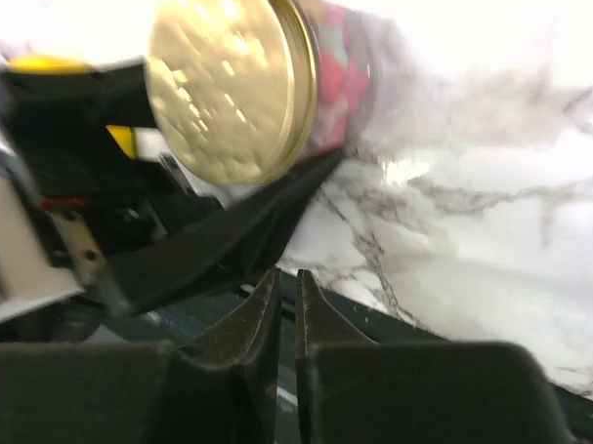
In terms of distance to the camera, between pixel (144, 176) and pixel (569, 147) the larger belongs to pixel (144, 176).
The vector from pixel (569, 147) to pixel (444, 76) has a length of 57 mm.
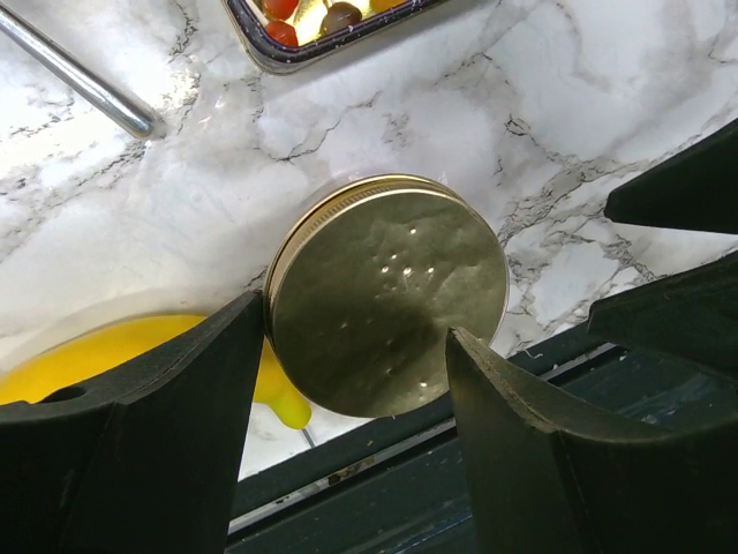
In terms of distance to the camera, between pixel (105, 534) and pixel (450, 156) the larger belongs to pixel (450, 156).
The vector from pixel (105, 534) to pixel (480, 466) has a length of 77 mm.
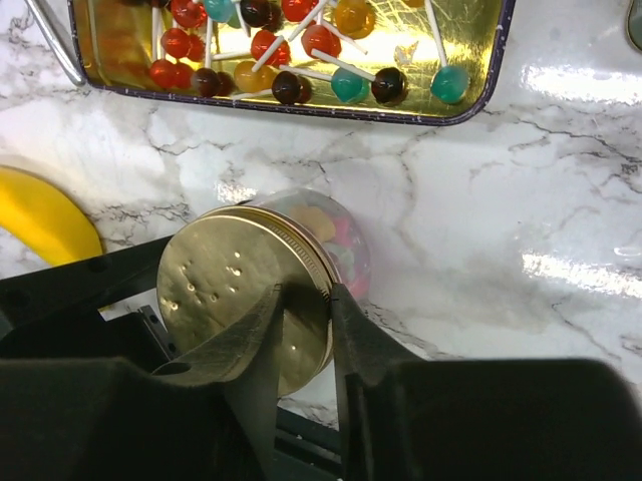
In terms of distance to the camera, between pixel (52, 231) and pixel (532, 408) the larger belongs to pixel (52, 231).
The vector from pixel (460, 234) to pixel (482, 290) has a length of 30 mm.
